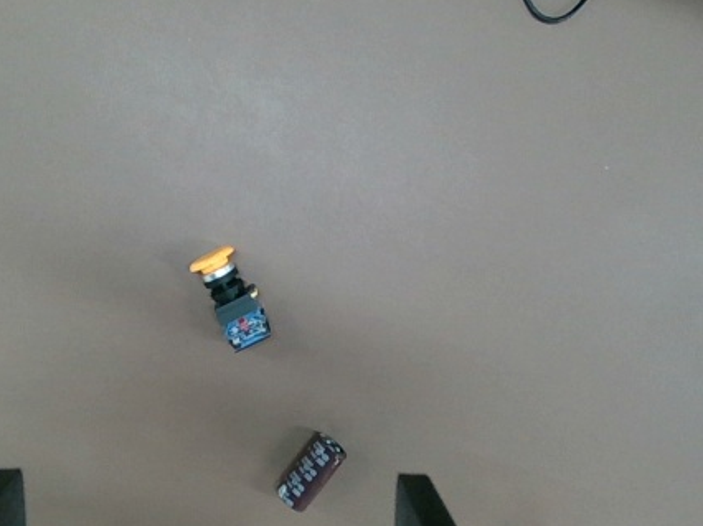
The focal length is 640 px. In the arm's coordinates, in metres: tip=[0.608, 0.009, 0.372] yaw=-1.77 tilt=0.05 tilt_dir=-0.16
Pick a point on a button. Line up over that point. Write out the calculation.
Button: at (230, 291)
Spot straight below the gripper: (241, 302)
Gap right in the picture ≈ -0.009 m
Gap up in the picture ≈ 0.008 m
Picture right, in the arm's axes = (cos(yaw), sin(yaw)) = (cos(-1.77), sin(-1.77)) = (-0.198, -0.980)
Picture up, in the arm's axes = (-sin(yaw), cos(yaw)) = (0.980, -0.198)
Move = gap right × picture right + gap up × picture up = -0.009 × (-0.198, -0.980) + 0.008 × (0.980, -0.198) = (0.010, 0.007) m
Target = tip + move = (0.608, 0.009) + (0.010, 0.007) = (0.618, 0.016) m
Length of the move = √(0.010² + 0.007²) = 0.012 m
Lined up before the move (within 0.02 m)? 0.012 < 0.02, so yes
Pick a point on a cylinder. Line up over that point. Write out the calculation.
Cylinder: at (312, 472)
Spot straight below the gripper: (241, 302)
Gap right in the picture ≈ 0.056 m
Gap up in the picture ≈ -0.143 m
Picture right, in the arm's axes = (cos(yaw), sin(yaw)) = (cos(-1.77), sin(-1.77)) = (-0.198, -0.980)
Picture up, in the arm's axes = (-sin(yaw), cos(yaw)) = (0.980, -0.198)
Move = gap right × picture right + gap up × picture up = 0.056 × (-0.198, -0.980) + (-0.143) × (0.980, -0.198) = (-0.151, -0.027) m
Target = tip + move = (0.608, 0.009) + (-0.151, -0.027) = (0.457, -0.018) m
Length of the move = √((-0.151)² + (-0.027)²) = 0.153 m
Lined up before the move (within 0.02 m)? 0.153 ≥ 0.02, so no
